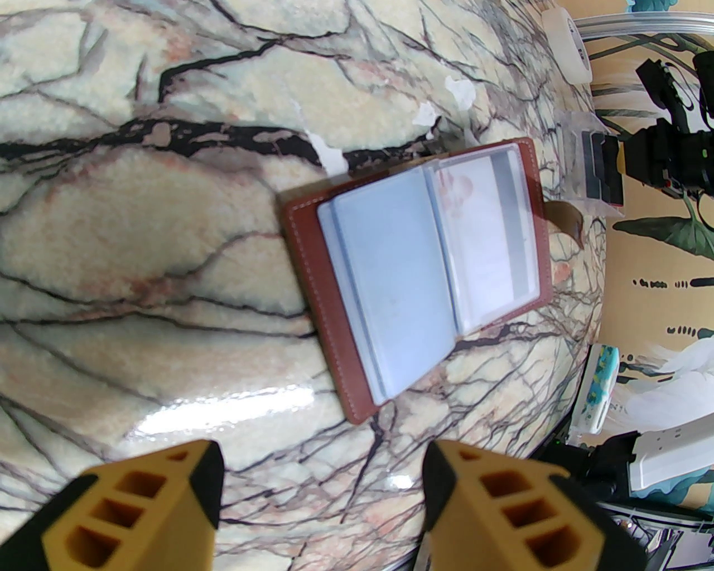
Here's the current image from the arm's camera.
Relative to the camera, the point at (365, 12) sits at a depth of 15.3 cm.
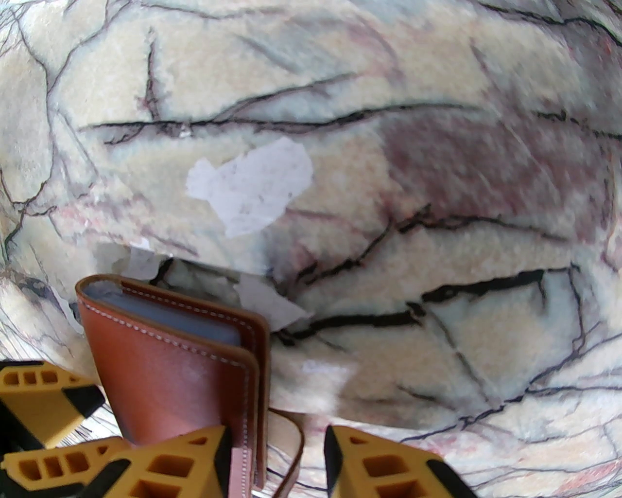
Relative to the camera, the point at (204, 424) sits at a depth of 9.0 cm.
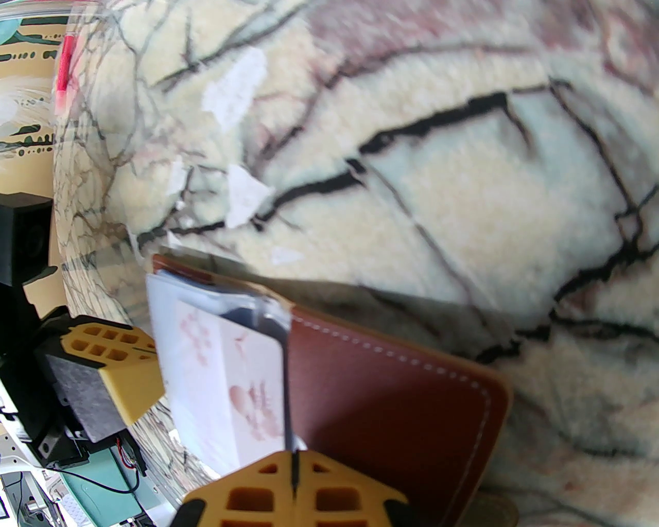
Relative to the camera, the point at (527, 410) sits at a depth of 5.6 cm.
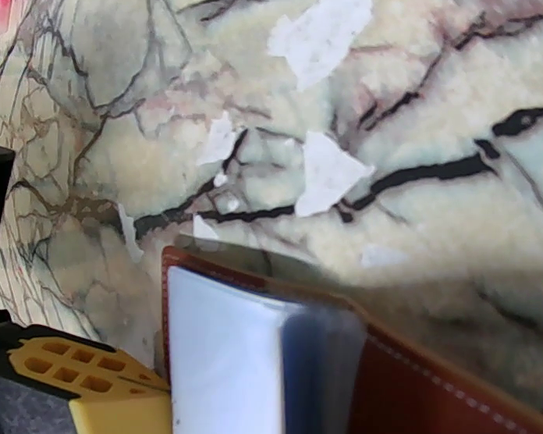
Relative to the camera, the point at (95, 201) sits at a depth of 24.1 cm.
